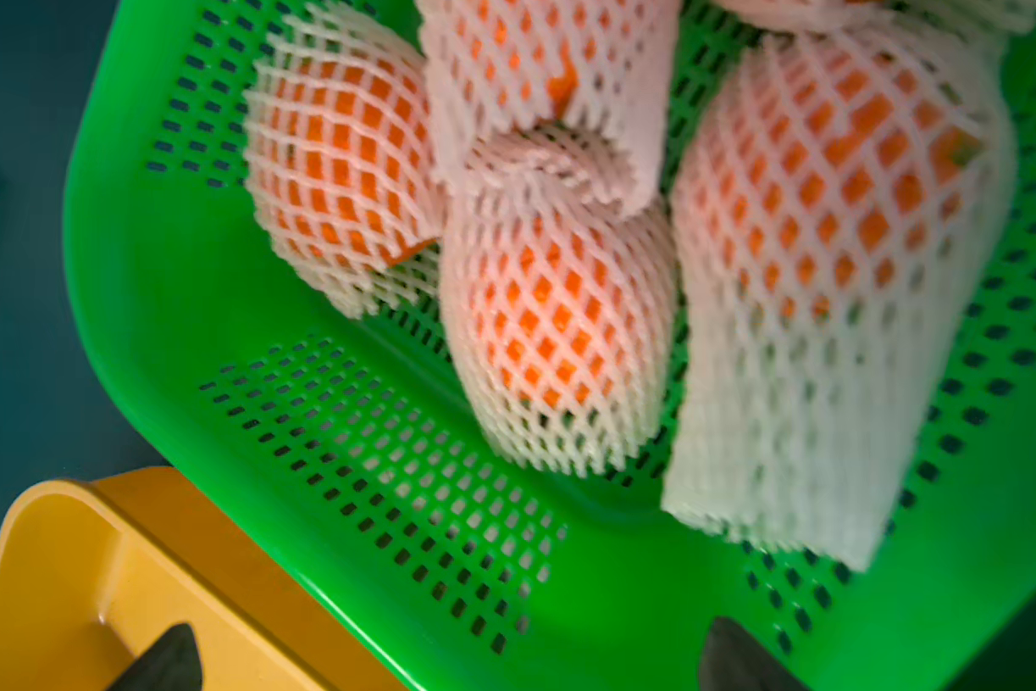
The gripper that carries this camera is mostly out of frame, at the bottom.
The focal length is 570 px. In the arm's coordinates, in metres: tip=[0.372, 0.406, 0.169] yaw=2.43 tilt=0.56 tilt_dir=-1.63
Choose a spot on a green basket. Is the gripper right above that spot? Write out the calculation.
Green basket: pixel (534, 598)
Going straight down, the gripper lands at: (562, 473)
Gap right in the picture: about -0.001 m
Gap up in the picture: about -0.026 m
Picture right, in the arm's axes = (cos(yaw), sin(yaw)) = (cos(2.43), sin(2.43)) = (-0.757, 0.653)
Picture up, in the arm's axes = (-sin(yaw), cos(yaw)) = (-0.653, -0.757)
Move = gap right * picture right + gap up * picture up = -0.001 * (-0.757, 0.653) + (-0.026) * (-0.653, -0.757) = (0.018, 0.019) m
Goal = tip + move = (0.372, 0.406) + (0.018, 0.019) = (0.390, 0.425) m
Length of the move = sqrt(0.018^2 + 0.019^2) = 0.026 m
Lined up (within 0.02 m)? 0.026 >= 0.02, so no
